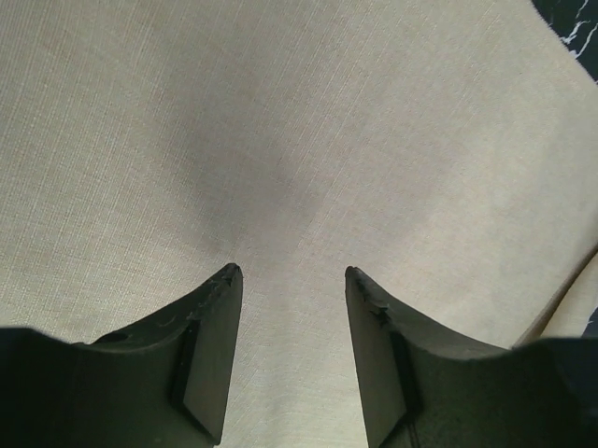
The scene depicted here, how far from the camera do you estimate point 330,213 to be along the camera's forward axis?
0.604 feet

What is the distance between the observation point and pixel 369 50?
15.8 cm

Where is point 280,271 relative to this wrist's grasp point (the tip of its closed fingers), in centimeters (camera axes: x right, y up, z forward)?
(-0.8, -0.3, 3.9)

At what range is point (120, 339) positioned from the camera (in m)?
0.071

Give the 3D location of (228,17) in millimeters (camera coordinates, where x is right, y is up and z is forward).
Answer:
(-27, 79, 136)

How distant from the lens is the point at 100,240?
152mm

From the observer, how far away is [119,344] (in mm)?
67

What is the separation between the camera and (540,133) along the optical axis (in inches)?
8.29

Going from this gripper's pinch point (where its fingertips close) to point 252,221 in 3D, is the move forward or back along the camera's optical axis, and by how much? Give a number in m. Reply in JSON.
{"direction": "forward", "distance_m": 0.023}

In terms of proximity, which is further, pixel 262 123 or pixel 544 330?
pixel 544 330

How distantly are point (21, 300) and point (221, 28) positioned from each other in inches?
5.42

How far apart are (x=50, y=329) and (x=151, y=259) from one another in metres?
0.054

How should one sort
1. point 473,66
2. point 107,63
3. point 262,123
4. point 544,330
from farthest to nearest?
point 544,330 > point 473,66 > point 262,123 > point 107,63

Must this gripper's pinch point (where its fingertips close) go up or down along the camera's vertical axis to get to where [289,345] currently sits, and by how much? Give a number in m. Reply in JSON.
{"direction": "down", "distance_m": 0.049}

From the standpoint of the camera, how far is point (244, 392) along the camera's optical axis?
0.213m

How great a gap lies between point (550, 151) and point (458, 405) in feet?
0.732

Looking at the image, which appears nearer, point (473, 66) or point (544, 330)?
point (473, 66)

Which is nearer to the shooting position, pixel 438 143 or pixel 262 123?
pixel 262 123

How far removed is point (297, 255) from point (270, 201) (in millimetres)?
34

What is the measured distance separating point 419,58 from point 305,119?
0.062 meters

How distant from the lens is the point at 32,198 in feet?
0.450

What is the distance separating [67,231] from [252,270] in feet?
0.268

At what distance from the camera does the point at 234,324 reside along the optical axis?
12.8 centimetres

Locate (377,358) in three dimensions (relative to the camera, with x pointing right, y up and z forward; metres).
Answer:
(0.020, -0.035, 0.096)

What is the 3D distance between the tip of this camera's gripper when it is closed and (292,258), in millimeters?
39

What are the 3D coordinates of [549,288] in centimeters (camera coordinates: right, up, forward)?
(19.2, -4.7, 27.7)

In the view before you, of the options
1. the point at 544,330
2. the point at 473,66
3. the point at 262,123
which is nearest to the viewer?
the point at 262,123
